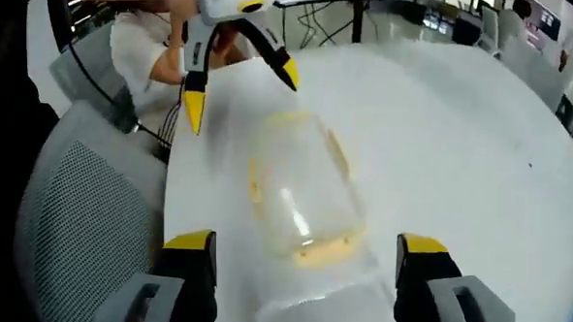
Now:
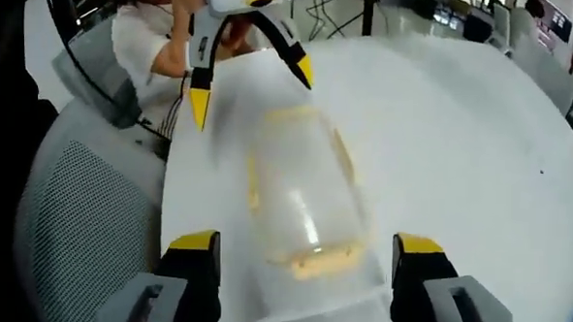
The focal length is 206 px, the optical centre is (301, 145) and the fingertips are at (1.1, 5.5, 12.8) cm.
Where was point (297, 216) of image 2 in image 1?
[294, 211]
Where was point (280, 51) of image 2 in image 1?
[266, 57]
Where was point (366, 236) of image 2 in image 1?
[362, 224]
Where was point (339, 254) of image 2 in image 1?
[338, 242]
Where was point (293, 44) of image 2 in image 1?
[278, 48]
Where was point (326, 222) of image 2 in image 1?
[323, 215]
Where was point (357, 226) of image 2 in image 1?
[353, 216]
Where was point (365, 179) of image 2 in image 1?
[359, 176]
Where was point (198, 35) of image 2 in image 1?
[192, 41]
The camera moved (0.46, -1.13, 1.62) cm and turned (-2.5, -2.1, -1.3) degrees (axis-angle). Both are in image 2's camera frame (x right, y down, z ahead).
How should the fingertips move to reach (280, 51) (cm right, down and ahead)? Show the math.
Same point in image 1: (266, 57)
Lens distortion: small
With the camera's turn undone = (266, 57) rotated by (2.5, 2.1, 1.3) degrees = (275, 46)
Shift in x = 275 − 280 = -5 px, too small to triangulate
Depth ≈ 23.9 cm
Right of the camera ≈ -2.6 cm
Down from the camera ≈ -11.8 cm
Offset = (right, down, depth) − fingertips = (-2.6, -11.8, 23.9) − (1.1, 5.5, 12.8) = (-3.7, -17.3, 11.1) cm
If I closed now, would that point be between the fingertips? no
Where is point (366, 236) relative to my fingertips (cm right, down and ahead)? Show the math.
Same point in image 1: (362, 224)
Lens distortion: too large to triangulate
Depth ≈ 17.6 cm
Right of the camera ≈ 6.2 cm
Down from the camera ≈ 8.7 cm
Offset = (right, down, depth) − fingertips = (6.2, 8.7, 17.6) − (1.1, 5.5, 12.8) = (5.1, 3.2, 4.8) cm
If I closed now, would that point be between the fingertips? no
